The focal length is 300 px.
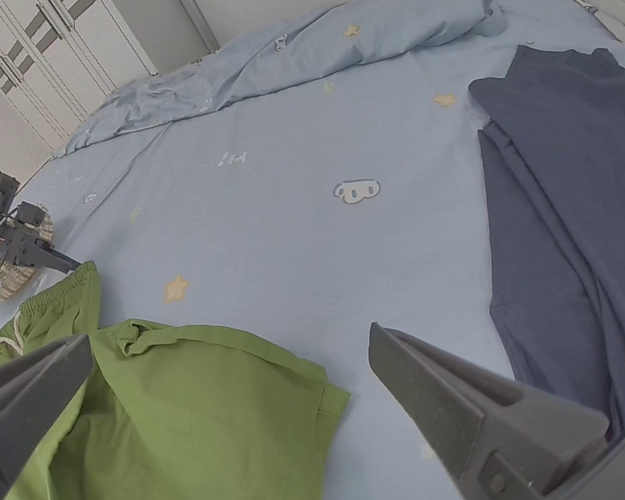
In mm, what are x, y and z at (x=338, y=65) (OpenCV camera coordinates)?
(68, -354, 533)

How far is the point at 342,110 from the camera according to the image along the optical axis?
453 millimetres

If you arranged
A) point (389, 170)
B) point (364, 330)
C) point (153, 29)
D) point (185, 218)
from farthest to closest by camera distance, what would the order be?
point (153, 29) → point (185, 218) → point (389, 170) → point (364, 330)

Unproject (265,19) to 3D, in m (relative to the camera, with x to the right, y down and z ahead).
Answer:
(-0.180, -1.202, 1.288)

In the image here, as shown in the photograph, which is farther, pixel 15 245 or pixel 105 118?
pixel 105 118

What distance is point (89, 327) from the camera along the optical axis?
27.6 centimetres

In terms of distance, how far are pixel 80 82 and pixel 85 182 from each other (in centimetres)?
114.6

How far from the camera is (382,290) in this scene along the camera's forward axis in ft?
0.876

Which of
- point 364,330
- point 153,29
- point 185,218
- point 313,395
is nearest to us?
point 313,395

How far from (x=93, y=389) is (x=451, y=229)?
1.266 feet

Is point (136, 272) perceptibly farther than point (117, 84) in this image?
No

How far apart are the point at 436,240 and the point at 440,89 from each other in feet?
0.872

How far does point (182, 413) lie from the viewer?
0.187 meters

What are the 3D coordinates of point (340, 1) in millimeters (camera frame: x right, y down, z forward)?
(211, -1164, 1175)

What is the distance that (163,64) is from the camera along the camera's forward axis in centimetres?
113.3

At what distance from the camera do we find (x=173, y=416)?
187 mm

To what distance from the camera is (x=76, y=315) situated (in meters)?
0.292

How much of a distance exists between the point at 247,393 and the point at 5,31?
2.270m

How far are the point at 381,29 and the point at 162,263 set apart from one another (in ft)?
1.872

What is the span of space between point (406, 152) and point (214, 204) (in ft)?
0.860

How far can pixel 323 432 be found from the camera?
20.2 cm

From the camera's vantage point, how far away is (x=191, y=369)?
20.7 cm
